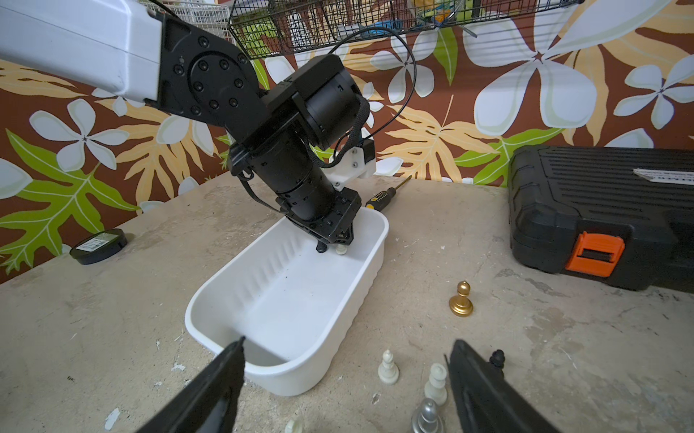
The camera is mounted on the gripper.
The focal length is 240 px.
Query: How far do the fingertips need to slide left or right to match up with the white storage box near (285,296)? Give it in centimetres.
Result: Left: 8.3cm
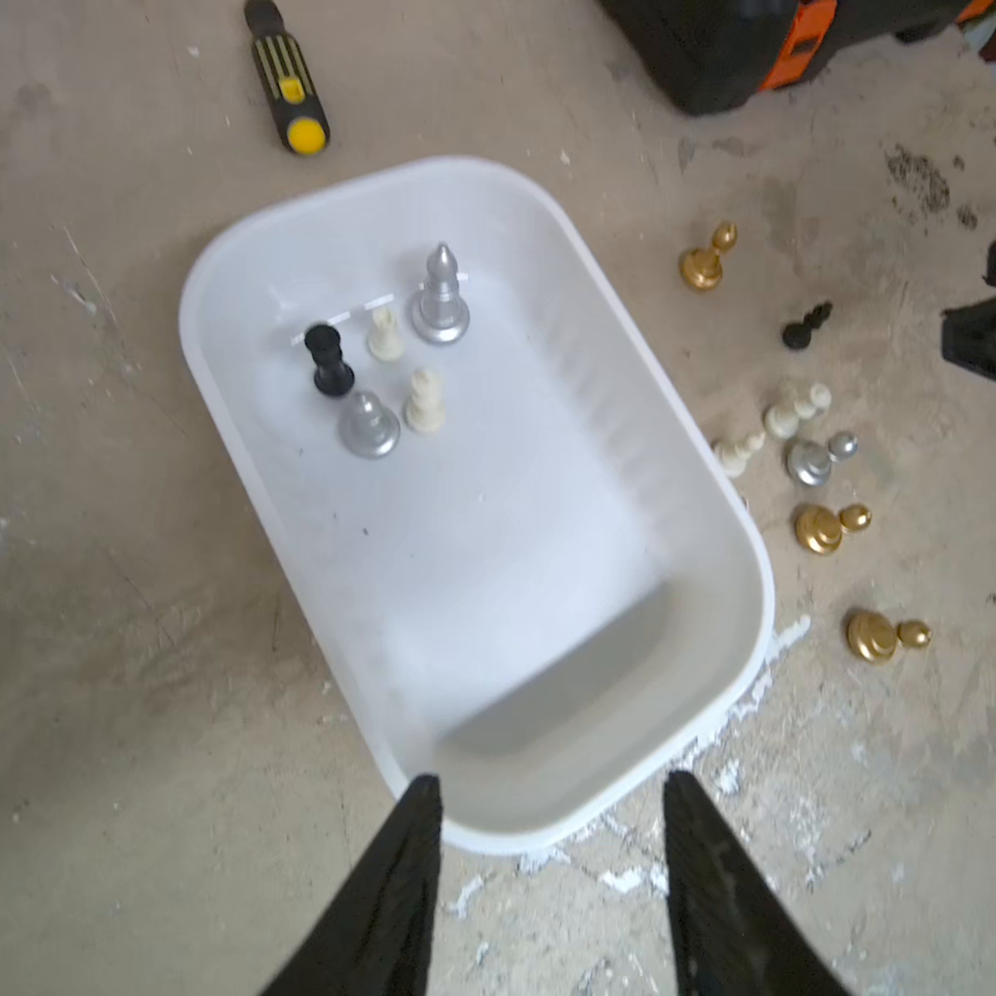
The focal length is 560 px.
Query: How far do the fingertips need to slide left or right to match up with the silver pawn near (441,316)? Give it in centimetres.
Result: Left: 5.8cm
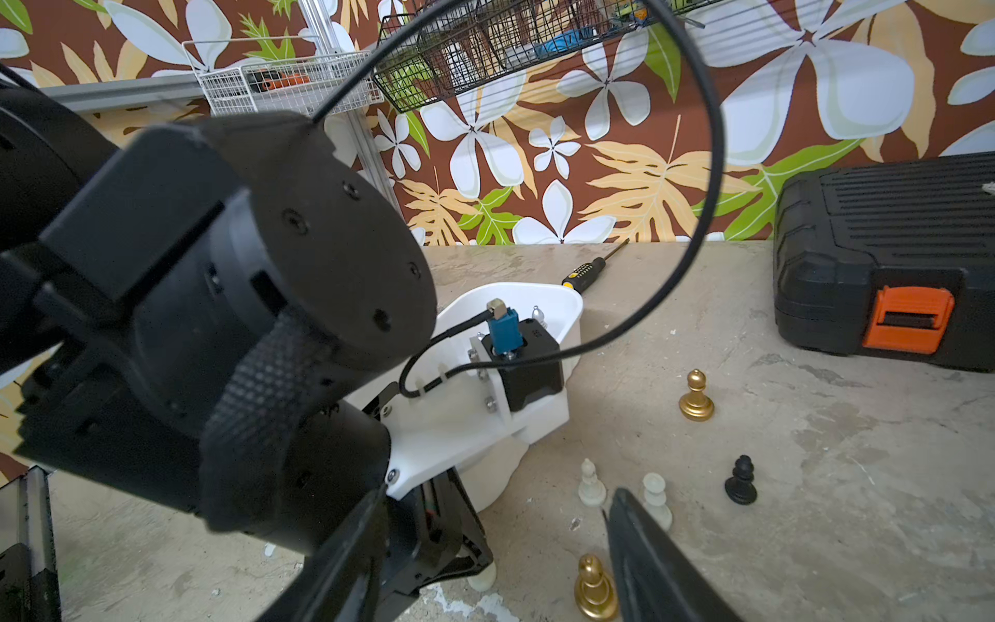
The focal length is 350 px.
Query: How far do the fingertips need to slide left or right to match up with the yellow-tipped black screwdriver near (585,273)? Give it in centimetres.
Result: Right: 12.3cm
